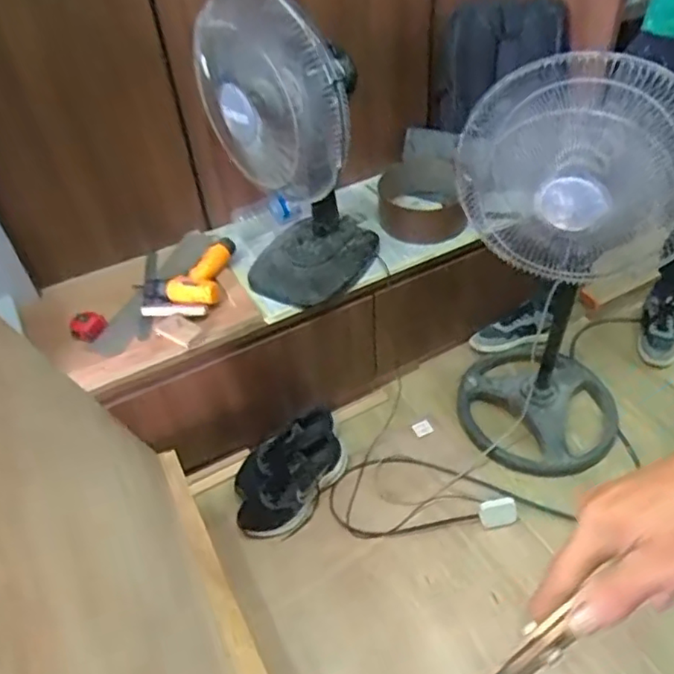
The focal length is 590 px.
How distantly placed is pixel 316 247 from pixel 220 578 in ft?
2.519

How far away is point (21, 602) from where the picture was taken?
515 mm

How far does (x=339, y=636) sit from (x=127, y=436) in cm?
58.9

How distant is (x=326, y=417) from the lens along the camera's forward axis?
1.560m

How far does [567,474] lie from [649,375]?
1.647ft

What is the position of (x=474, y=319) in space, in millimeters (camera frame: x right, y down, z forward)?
(396, -52, 1698)

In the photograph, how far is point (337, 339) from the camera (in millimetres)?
1499

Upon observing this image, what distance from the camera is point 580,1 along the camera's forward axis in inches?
61.23

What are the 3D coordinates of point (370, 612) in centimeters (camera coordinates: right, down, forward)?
(7.0, 57.1, 123.0)

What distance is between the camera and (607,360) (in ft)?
5.652

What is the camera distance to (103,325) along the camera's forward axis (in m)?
1.318

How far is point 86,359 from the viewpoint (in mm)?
1288

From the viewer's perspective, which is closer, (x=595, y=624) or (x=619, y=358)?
(x=595, y=624)

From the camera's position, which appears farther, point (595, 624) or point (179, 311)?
point (179, 311)

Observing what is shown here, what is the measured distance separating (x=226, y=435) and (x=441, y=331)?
2.147ft

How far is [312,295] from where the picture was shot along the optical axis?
1332 mm

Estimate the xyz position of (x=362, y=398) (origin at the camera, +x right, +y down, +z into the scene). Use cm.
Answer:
(7.2, 17.4, 166.5)

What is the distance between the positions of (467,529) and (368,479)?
262 millimetres

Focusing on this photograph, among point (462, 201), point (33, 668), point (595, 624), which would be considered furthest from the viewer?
point (462, 201)

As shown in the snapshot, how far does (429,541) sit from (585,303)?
941 mm

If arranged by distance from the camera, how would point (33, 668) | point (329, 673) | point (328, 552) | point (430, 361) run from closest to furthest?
point (33, 668) → point (329, 673) → point (328, 552) → point (430, 361)

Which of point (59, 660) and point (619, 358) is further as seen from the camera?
point (619, 358)

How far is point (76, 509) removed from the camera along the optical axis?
2.491 ft
